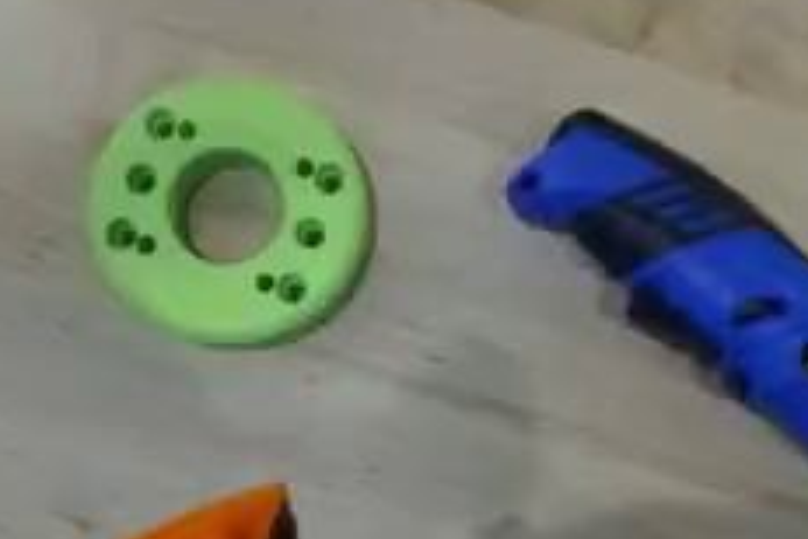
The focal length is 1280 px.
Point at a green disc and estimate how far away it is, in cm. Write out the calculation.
Position in the image: (215, 124)
Edge pixels: (89, 211), (372, 211)
Size in the image = 372 - 89 = 283 px
True size: about 9.1 cm
Depth = focal length * true size / size in the image = 1280 * 9.1 / 283 = 41.2 cm
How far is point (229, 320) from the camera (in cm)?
41.3
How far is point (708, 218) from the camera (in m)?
0.407
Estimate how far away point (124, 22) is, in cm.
43.8
